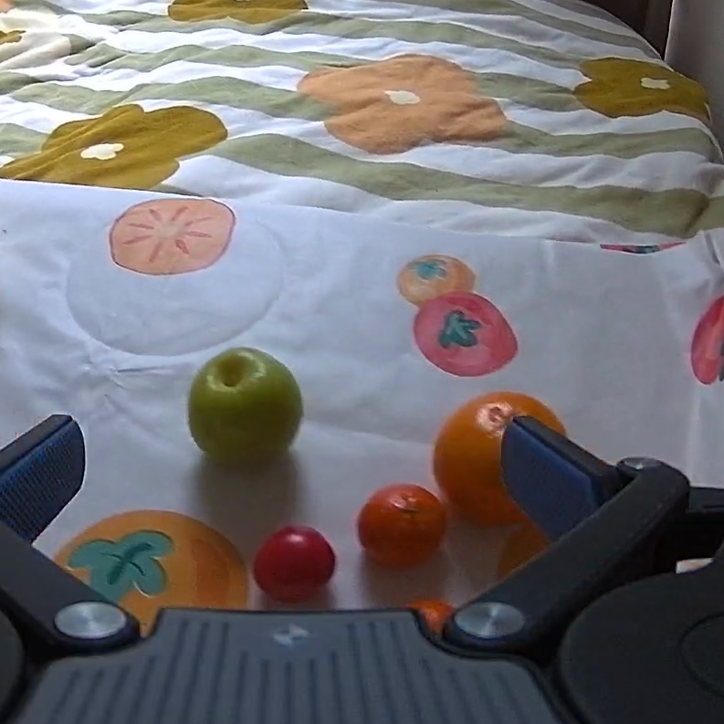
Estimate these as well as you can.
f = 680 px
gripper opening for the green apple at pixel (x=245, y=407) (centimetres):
5.0
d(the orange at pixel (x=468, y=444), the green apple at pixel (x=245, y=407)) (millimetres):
96
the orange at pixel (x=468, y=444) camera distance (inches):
10.7
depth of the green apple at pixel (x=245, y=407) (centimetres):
28.5
